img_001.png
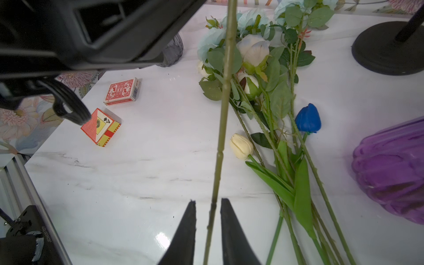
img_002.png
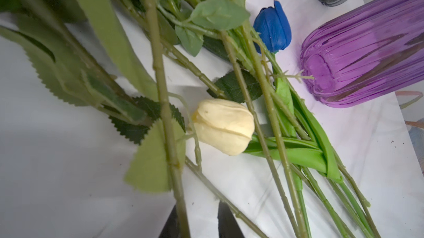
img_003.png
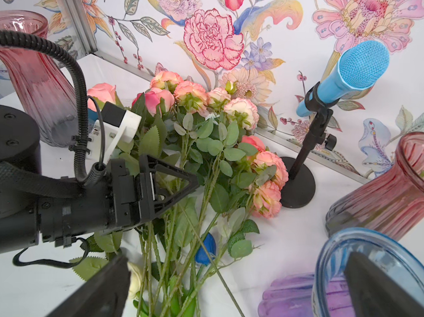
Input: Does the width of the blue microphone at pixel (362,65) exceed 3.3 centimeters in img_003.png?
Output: yes
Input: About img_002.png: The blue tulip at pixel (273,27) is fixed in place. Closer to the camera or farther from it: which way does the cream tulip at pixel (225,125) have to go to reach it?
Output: farther
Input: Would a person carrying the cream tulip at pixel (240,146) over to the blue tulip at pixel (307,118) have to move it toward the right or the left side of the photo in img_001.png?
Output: right
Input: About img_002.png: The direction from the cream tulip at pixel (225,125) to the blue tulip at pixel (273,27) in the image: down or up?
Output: up
